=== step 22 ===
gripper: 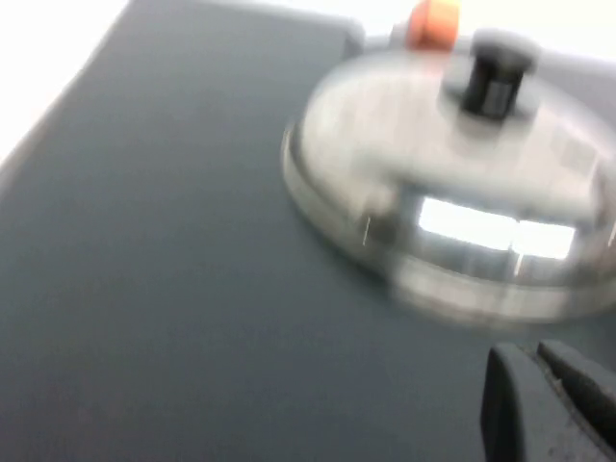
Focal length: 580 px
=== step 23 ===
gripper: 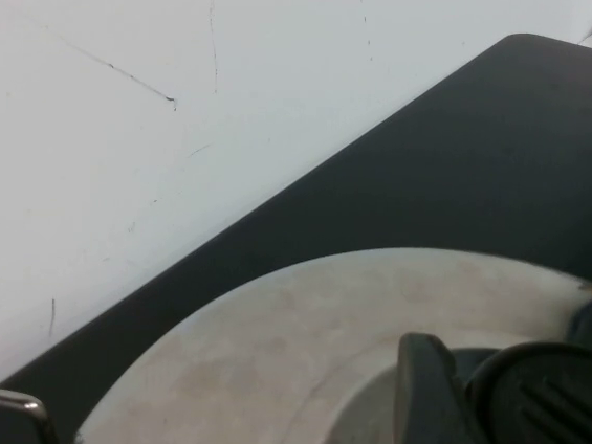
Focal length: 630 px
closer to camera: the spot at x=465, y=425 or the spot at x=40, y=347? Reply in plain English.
Closer: the spot at x=465, y=425

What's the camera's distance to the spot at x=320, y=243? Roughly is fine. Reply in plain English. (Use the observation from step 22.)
That's 31 cm.

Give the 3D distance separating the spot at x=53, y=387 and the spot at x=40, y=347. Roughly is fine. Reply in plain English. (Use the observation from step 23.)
Approximately 4 cm.

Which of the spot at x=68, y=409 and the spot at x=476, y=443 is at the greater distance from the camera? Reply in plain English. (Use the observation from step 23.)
The spot at x=68, y=409 is further away.

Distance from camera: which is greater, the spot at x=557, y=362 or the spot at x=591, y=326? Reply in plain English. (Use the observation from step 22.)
The spot at x=591, y=326, it's more distant.

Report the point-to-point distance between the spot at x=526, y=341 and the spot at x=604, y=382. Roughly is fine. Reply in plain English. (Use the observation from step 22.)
About 19 cm.

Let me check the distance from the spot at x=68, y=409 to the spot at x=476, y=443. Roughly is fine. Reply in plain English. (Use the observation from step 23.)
Just about 34 cm.

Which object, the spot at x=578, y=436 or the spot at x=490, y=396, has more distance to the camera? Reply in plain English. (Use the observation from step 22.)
The more distant is the spot at x=490, y=396.

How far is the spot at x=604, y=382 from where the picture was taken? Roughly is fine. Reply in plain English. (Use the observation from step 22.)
9 cm or so.

